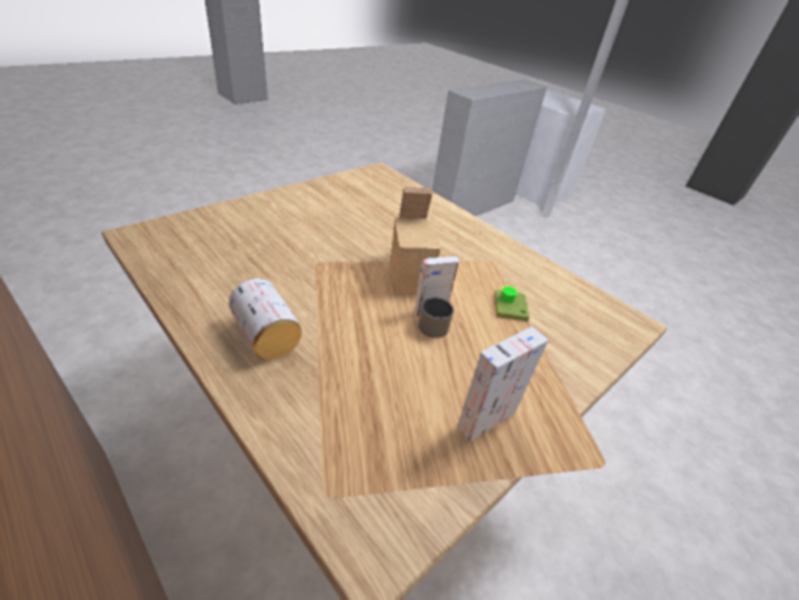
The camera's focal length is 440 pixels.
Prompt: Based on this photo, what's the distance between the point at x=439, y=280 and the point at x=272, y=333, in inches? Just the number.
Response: 10.7

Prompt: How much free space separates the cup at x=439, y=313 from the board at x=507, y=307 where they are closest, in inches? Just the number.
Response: 3.7

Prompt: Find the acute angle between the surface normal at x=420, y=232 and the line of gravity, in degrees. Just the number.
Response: 0

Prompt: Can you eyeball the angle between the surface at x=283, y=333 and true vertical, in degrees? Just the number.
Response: 0

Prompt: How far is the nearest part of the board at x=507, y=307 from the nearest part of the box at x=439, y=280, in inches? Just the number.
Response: 3.4

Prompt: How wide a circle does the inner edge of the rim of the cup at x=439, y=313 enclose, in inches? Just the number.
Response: 2.0

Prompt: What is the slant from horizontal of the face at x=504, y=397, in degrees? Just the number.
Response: 90

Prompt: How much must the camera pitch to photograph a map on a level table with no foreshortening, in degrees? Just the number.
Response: 50

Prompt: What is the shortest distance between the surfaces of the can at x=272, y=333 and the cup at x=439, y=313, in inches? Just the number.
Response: 7.5

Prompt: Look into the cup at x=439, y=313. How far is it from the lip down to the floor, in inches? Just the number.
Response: 1.6

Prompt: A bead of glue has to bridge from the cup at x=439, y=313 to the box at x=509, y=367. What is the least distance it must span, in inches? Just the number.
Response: 5.6

